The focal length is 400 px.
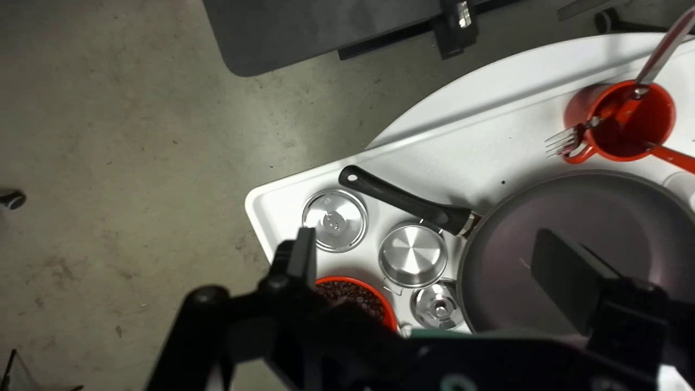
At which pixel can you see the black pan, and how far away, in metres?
(505, 234), 0.576 metres

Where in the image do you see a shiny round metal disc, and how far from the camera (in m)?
(335, 220), 0.585 m

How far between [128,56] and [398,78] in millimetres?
913

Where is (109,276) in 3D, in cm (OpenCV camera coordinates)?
(-96.9, 32.8, 162.5)

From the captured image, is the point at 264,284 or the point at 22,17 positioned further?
the point at 22,17

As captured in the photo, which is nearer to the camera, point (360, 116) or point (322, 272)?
point (322, 272)

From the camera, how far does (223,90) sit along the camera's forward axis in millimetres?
1340

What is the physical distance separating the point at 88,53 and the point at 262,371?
1.371 m

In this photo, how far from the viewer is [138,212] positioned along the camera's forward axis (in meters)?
1.529

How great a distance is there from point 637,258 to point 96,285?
1.822m

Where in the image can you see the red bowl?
(389, 314)

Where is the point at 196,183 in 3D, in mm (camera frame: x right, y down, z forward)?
(-553, -44, 1461)

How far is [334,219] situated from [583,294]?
46.5 centimetres

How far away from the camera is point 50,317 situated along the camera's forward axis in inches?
66.97

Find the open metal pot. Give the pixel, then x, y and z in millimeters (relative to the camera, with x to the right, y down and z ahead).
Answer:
(414, 255), at (101, 90, 598)

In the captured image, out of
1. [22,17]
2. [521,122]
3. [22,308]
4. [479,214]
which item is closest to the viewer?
[521,122]

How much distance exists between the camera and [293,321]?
10.0 cm

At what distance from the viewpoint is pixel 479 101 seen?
54.0cm

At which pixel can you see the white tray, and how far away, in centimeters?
(467, 130), 54.8 centimeters

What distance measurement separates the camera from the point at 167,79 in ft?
4.445

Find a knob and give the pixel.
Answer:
(439, 309)

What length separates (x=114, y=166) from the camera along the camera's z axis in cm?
147.6

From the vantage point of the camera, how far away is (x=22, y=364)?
1.821 meters
